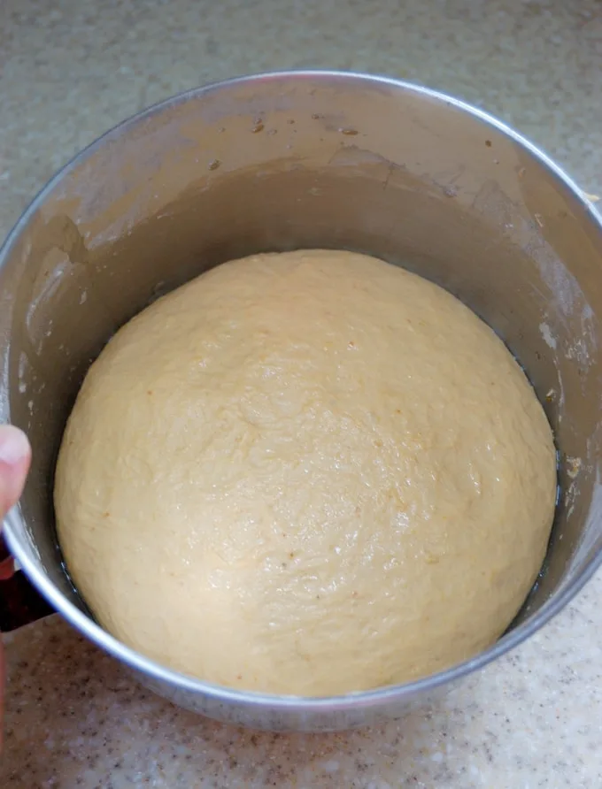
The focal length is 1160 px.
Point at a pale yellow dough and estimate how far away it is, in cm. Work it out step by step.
Location: (306, 477)
Edges: (58, 484), (554, 473)
Size in pixels = sqrt((554 - 58)**2 + (484 - 473)**2) = 496 px
True size ~ 19.5 cm
Depth = focal length * true size / size in pixels = 1160 * 19.5 / 496 = 45.6 cm
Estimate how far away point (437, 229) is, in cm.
50.2
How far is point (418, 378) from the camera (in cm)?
47.5
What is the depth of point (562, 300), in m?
0.473
